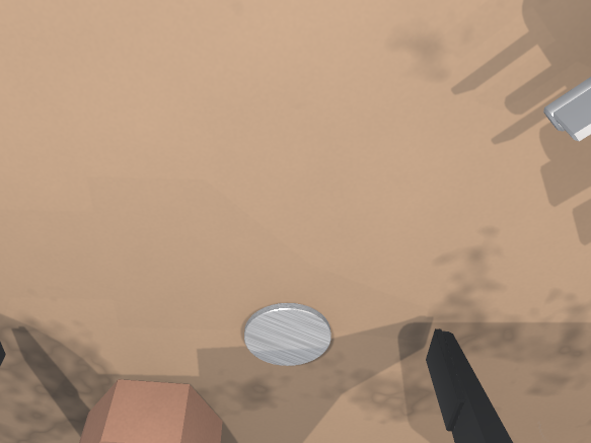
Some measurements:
**Sighting down the gripper, is the spot at pixel 142,27 within 2 in of that line?**
nope

**lateral offset of the coin at 287,334 from the gripper fingers? Tell me briefly.**
0.6 in right or so.

**How far does the spot at pixel 33,39 sit to either side of the jaws? Tell me briefly.**
Looks like 1.0 in left.

**Report the distance the spot at pixel 142,27 lies ahead of the fingertips along the gripper's heading. Tell me briefly.**
0.2 in along the approach axis.

**How far into the scene is the coin at 287,334, counting from the camera? Answer in a sentence.**
The coin at 287,334 sits about 4.8 in away.

**How much more forward travel do the fingers need to be level with the spot at pixel 33,39? Tell me briefly.**
Roughly 0.2 in ahead of the tips.

